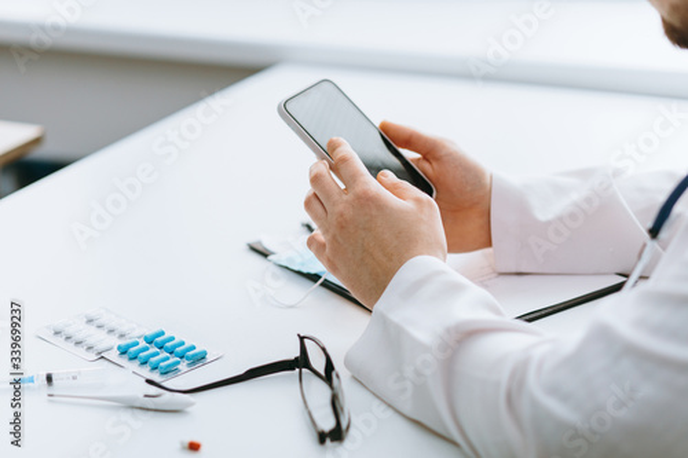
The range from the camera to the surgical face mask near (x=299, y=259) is 116 centimetres.
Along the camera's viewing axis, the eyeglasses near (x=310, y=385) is 97 centimetres out.
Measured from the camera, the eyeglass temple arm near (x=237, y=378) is 97 centimetres away.
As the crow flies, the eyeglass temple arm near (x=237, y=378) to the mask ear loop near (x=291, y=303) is 13 centimetres.
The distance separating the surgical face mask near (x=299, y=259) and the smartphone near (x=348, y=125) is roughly 13 centimetres.
